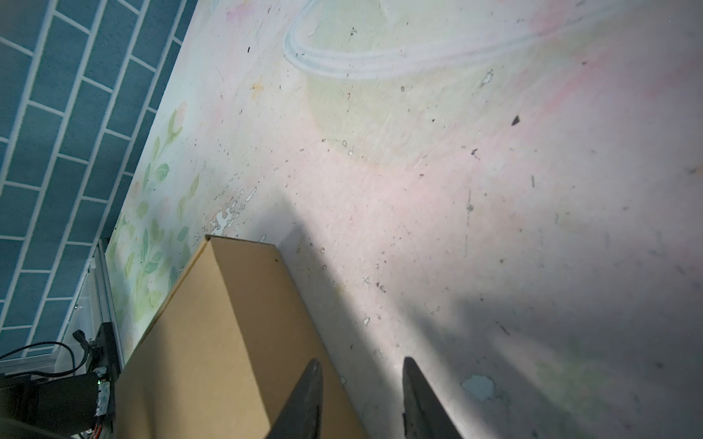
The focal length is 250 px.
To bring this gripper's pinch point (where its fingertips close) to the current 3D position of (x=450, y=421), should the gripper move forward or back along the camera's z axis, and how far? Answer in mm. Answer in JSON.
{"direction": "back", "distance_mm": 30}

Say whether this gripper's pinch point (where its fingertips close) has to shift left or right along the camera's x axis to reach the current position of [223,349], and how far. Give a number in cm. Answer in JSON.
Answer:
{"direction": "left", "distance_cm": 6.9}

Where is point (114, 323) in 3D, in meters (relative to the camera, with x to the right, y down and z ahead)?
(-0.372, 0.134, 0.377)

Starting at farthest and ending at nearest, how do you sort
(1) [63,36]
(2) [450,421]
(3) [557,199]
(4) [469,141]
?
(1) [63,36], (4) [469,141], (3) [557,199], (2) [450,421]

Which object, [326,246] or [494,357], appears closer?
[494,357]

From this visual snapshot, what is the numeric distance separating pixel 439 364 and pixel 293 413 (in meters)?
0.07

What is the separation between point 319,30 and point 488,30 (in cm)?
14.1

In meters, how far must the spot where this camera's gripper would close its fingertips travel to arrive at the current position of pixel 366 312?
0.05

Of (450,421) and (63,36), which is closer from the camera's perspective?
(450,421)

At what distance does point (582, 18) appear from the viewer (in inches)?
4.24

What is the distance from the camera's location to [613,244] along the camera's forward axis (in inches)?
3.59

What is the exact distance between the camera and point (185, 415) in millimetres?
141

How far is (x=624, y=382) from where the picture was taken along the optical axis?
8.4 centimetres

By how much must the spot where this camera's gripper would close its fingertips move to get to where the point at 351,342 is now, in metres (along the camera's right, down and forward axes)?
(-0.003, 0.011, 0.050)

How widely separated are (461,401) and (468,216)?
0.08 metres

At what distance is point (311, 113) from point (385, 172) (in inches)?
3.59

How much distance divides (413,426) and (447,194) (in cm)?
9.4

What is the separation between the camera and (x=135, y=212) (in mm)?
408

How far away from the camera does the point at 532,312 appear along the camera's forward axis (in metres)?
0.10

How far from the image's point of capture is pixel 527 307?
10.2 cm

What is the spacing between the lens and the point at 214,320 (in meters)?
0.14

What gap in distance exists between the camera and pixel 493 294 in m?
0.11

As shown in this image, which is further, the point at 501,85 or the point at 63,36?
the point at 63,36

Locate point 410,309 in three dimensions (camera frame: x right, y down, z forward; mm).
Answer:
(27, 39, 129)

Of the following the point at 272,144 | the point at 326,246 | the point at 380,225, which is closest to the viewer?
the point at 380,225

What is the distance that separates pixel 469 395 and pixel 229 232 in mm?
224

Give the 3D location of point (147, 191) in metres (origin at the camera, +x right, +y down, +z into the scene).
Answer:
(-0.331, -0.056, 0.389)
